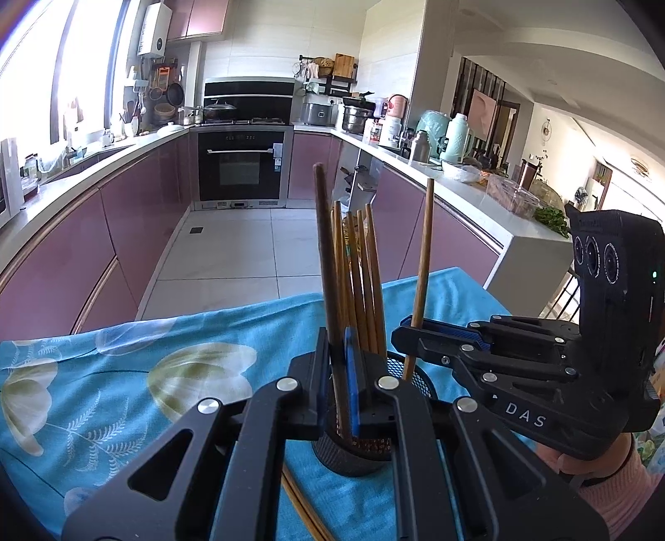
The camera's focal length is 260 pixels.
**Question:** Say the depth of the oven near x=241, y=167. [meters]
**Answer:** 2.01 m.

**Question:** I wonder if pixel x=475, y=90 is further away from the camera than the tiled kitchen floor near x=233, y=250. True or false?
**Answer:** True.

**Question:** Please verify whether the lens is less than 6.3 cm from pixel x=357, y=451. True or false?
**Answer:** False.

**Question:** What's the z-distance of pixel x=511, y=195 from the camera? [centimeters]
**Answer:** 69 cm.

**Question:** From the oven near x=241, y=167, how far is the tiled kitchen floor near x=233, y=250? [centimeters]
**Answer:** 82 cm.

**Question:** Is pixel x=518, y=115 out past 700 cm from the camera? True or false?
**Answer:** False.

